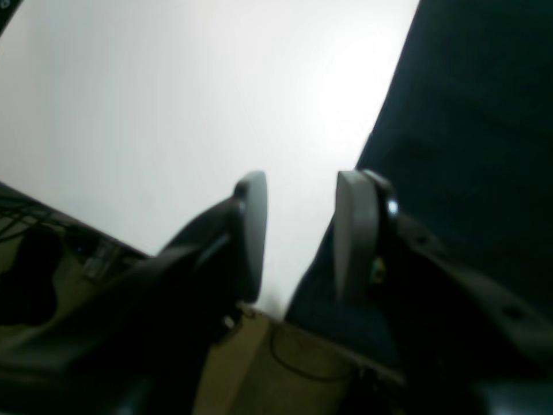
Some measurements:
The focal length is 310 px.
How much is the distance from point (542, 147) to point (472, 30) in millimetres? Number only.
=> 93
is the camera less than 400 mm away from point (542, 147)
True or false?
=> True.
What depth would a depth sensor at the camera report for point (295, 222) in millimetres? Number only.
=> 204
How far into the scene is point (507, 264), counting from the camera in millimetres? Number only.
=> 181
What is the depth value of point (540, 153) in millimetres? Number only.
=> 187
